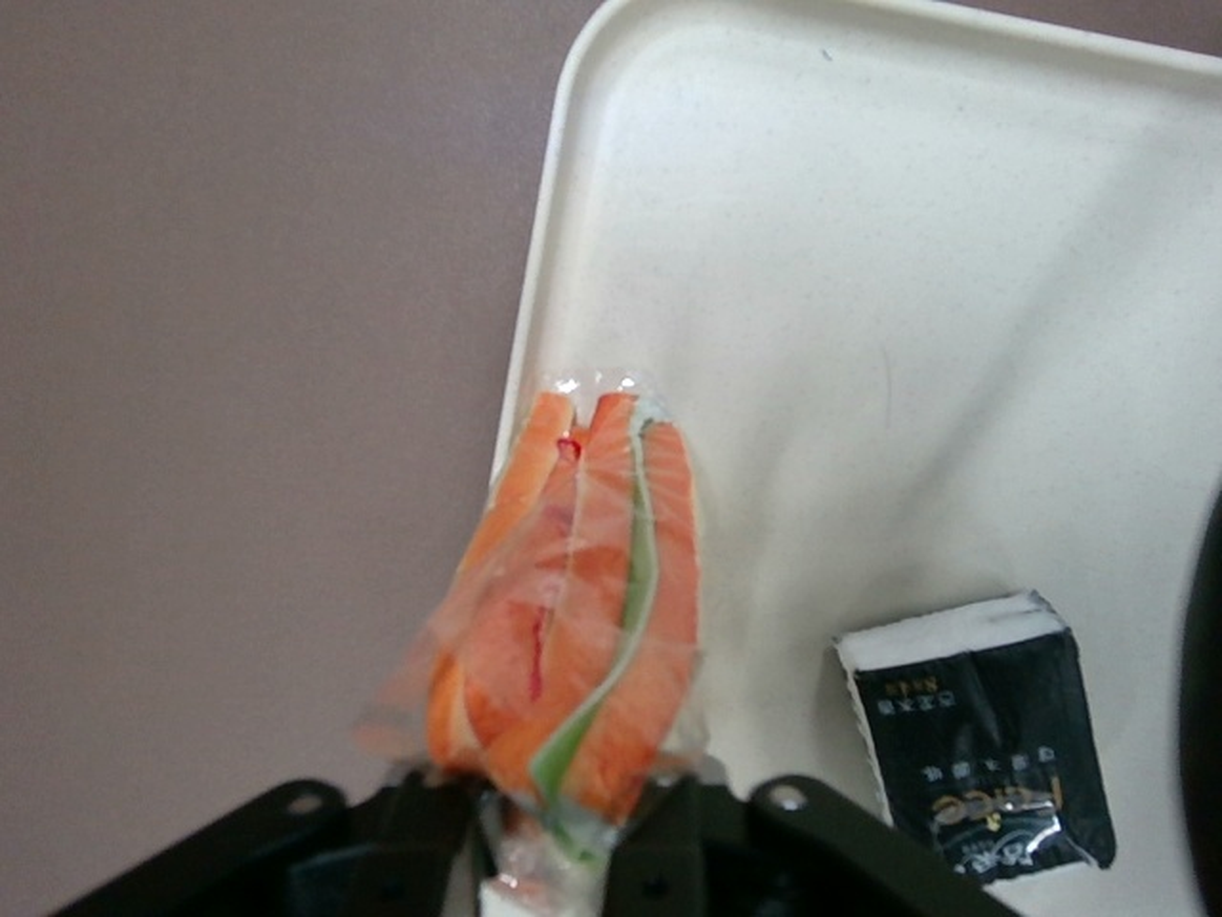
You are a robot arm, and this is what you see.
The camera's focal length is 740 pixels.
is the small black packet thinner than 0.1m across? Yes.
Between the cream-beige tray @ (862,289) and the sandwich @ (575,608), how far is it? ~0.113m.
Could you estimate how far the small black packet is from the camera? ~0.178m.
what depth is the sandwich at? ~0.122m.
